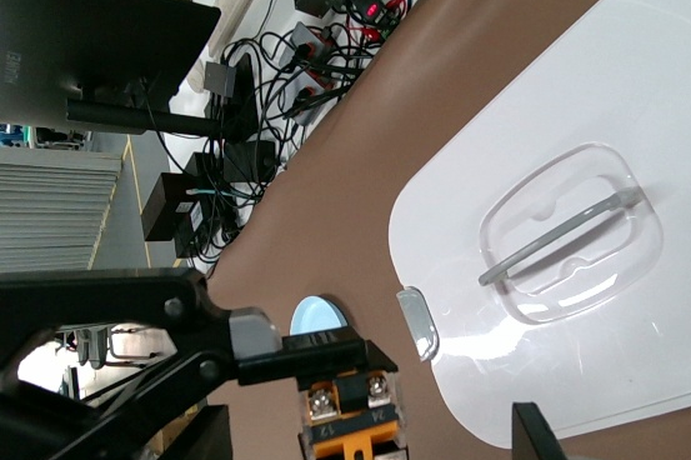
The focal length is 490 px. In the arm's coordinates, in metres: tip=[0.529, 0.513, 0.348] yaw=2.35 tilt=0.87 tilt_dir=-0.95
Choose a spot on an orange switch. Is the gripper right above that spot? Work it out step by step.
Orange switch: at (356, 429)
Where the gripper would land: (627, 333)
Error right in the image ≈ 0.022 m, after correcting for the viewing angle (in raw pixels, the point is left of the landing spot)
Error up in the image ≈ 0.006 m, after correcting for the viewing angle (in raw pixels, the point is below the landing spot)
Image right, in the arm's axes = (cos(yaw), sin(yaw)) = (cos(2.35), sin(2.35)) = (-0.703, 0.711)
Image up, in the arm's axes = (-sin(yaw), cos(yaw)) = (-0.711, -0.703)
Move = error right × image right + error up × image up = 0.022 × (-0.703, 0.711) + 0.006 × (-0.711, -0.703) = (-0.020, 0.011) m
New position = tip + move = (0.529, 0.513) + (-0.020, 0.011) = (0.509, 0.524) m
Length of the move = √((-0.020)² + 0.011²) = 0.023 m
Lined up (within 0.02 m)? 0.023 ≥ 0.02, so no
